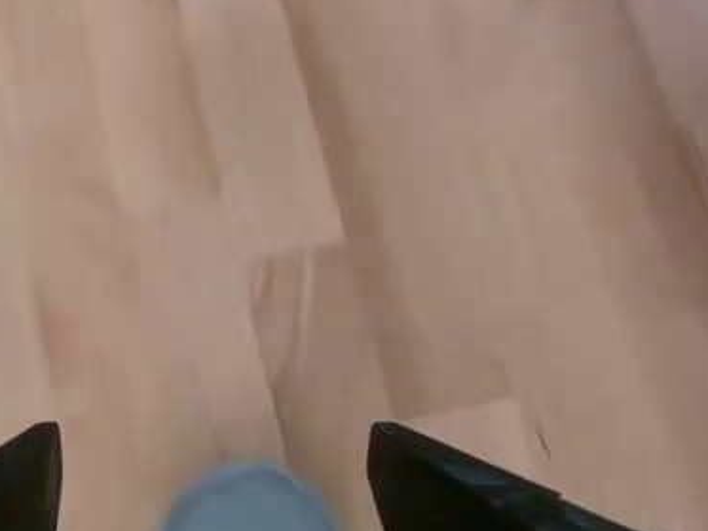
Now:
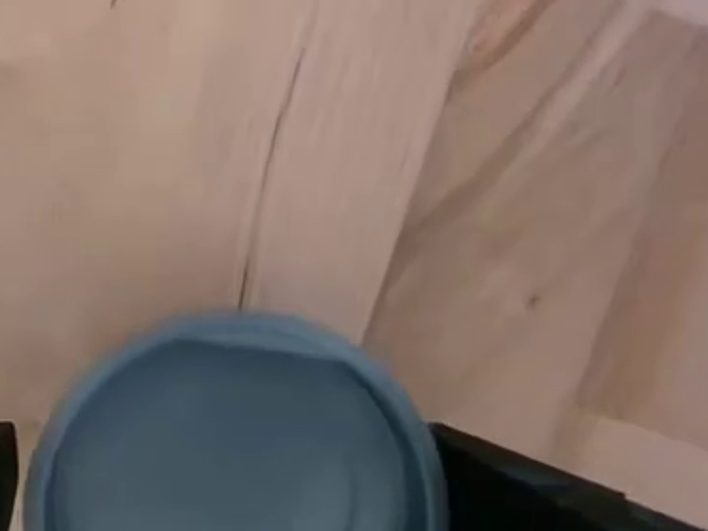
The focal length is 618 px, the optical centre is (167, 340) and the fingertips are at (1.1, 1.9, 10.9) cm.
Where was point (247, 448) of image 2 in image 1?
[247, 520]
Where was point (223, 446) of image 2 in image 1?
[239, 524]
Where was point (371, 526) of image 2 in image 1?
out of view
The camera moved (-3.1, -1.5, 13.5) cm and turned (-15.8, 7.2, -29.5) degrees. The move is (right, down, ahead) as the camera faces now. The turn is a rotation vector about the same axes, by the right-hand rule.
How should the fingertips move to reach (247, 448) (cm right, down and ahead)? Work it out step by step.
Same point in image 1: (247, 520)
Lens distortion: small
With the camera's turn undone = (247, 520) rotated by (15.8, -7.2, 29.5) degrees = (118, 347)
Parallax in x = 118 - 247 = -129 px
Pixels from centre = 118 - 167 = -49 px
Depth = (focal length * move right - pixels from centre * move ahead) / parallax = (618 * (-3.1) - (-49) * 13.5) / (-129) = (-1915.8 - (-661.5)) / (-129) = -1254.3 / (-129) = 9.7 cm
Right of the camera = (x - centre x) * depth / focal length = (247 - 167) * 9.7 / 618 = 1.3 cm
Down from the camera = (y - centre y) * depth / focal length = (448 - 340) * 9.7 / 618 = 1.7 cm
Offset = (right, down, depth) - fingertips = (1.3, 1.7, 9.7) - (1.1, 1.9, 10.9) = (0.2, -0.2, -1.2) cm
Between the fingers? yes
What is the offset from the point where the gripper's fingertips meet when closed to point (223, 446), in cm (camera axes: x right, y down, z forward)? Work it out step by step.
Same point in image 1: (239, 524)
Lens distortion: small
With the camera's turn undone = (239, 524) rotated by (15.8, -7.2, 29.5) degrees = (109, 347)
Parallax in x = 109 - 223 = -114 px
Pixels from centre = 109 - 167 = -58 px
Depth = (focal length * move right - pixels from centre * move ahead) / parallax = (618 * (-3.1) - (-58) * 13.5) / (-114) = (-1915.8 - (-783)) / (-114) = -1132.8 / (-114) = 9.9 cm
Right of the camera = (x - centre x) * depth / focal length = (223 - 167) * 9.9 / 618 = 0.9 cm
Down from the camera = (y - centre y) * depth / focal length = (446 - 340) * 9.9 / 618 = 1.7 cm
Offset = (right, down, depth) - fingertips = (0.9, 1.7, 9.9) - (1.1, 1.9, 10.9) = (-0.2, -0.2, -1.0) cm
Between the fingers? yes
